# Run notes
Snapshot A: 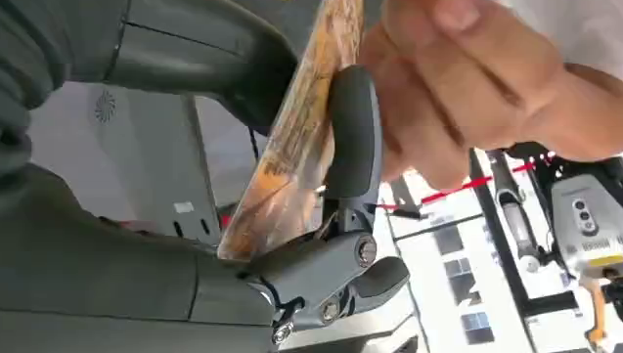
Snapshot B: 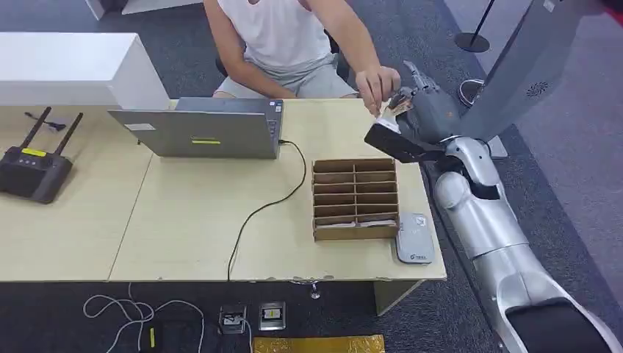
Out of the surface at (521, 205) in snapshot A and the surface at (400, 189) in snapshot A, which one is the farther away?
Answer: The surface at (400, 189) in snapshot A.
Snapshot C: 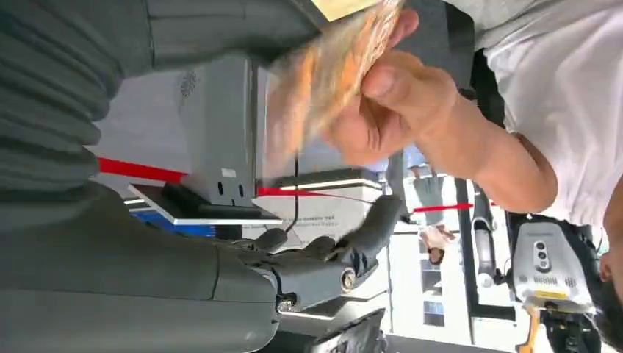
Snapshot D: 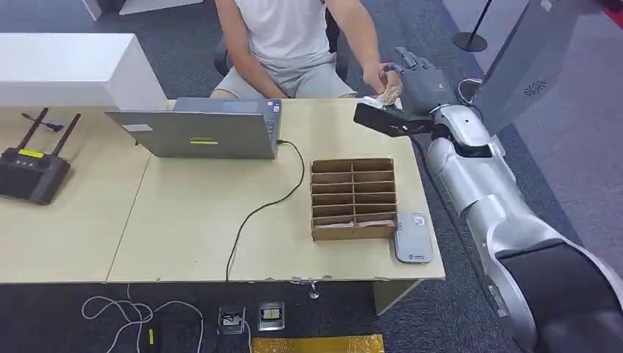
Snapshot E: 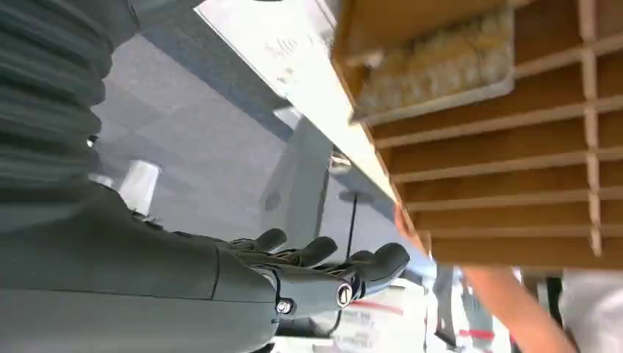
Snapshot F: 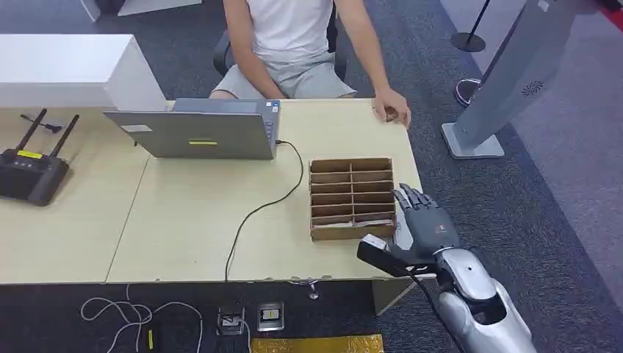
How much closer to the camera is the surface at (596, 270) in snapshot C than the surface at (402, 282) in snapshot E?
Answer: 4.07 m.
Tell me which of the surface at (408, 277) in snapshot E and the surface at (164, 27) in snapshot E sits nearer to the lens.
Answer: The surface at (164, 27) in snapshot E.
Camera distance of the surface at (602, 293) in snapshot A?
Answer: 1.55 m.
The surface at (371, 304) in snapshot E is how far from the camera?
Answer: 5.51 m.
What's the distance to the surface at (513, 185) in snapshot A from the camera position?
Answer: 1.83 m.
